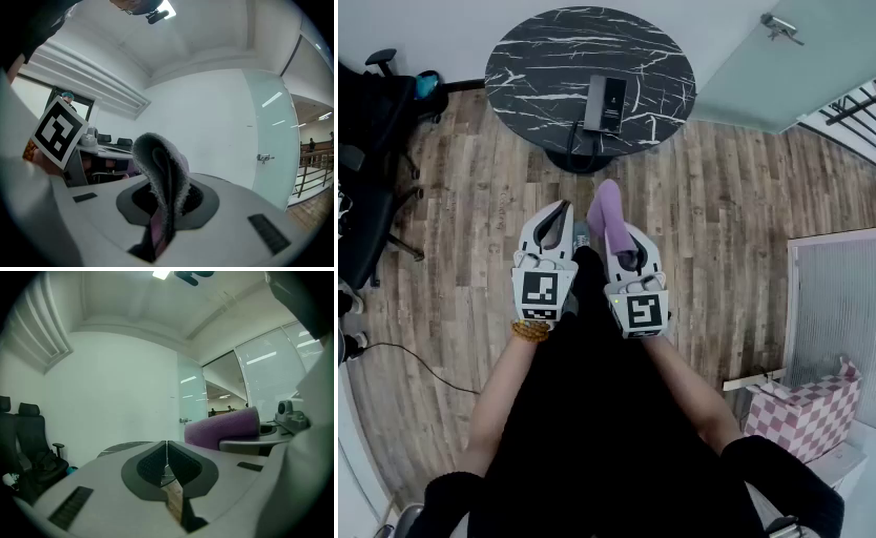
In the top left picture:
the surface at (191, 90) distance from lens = 1.3m
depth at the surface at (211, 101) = 1.1m
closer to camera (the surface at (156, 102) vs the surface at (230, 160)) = The surface at (230, 160)
